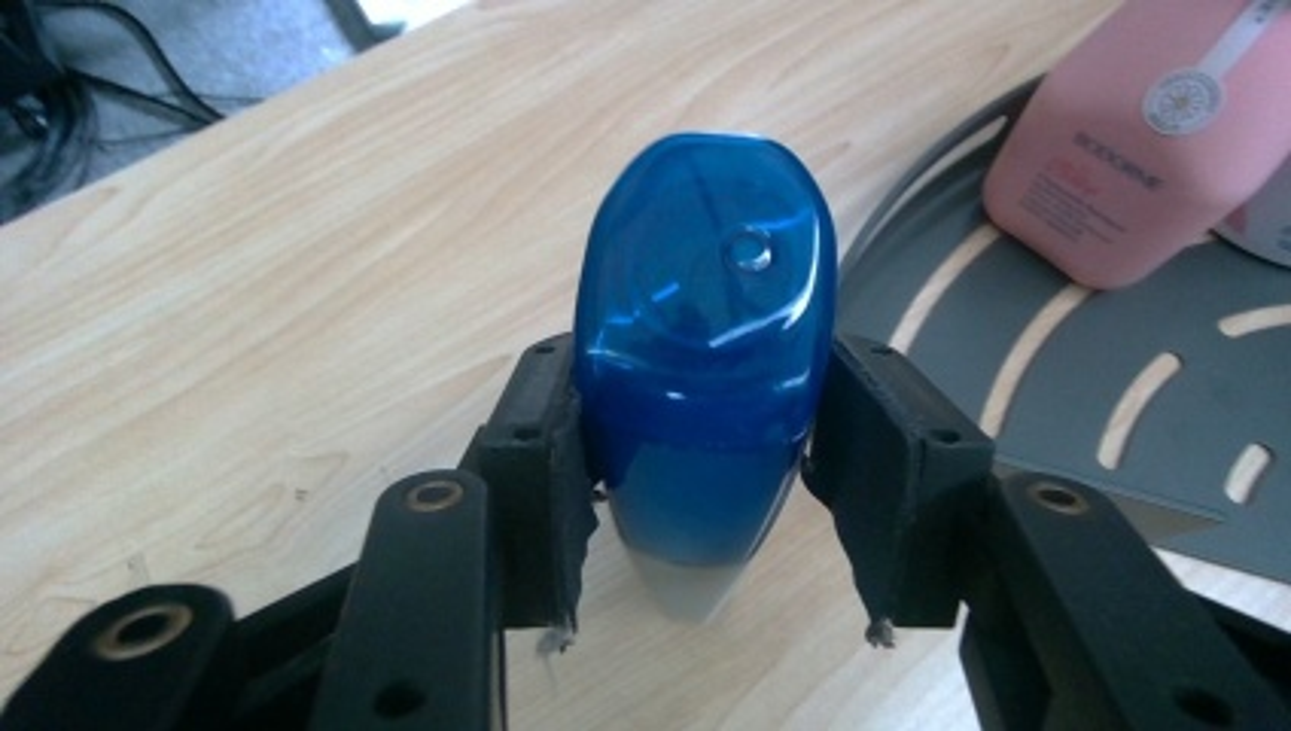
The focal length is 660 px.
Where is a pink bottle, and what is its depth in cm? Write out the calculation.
Pixel: (1143, 138)
Edge pixels: (1077, 46), (1236, 205)
Size in the image = √((1236 − 1077)² + (205 − 46)²) = 225 px
Physical size ≈ 6.7 cm
Distance = focal length × physical size ÷ size in the image = 660 × 6.7 ÷ 225 = 19.7 cm
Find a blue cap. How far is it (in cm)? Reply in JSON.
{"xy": [701, 306], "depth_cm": 8.7}
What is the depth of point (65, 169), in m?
1.127
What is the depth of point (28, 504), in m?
0.251
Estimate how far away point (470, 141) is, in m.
0.309
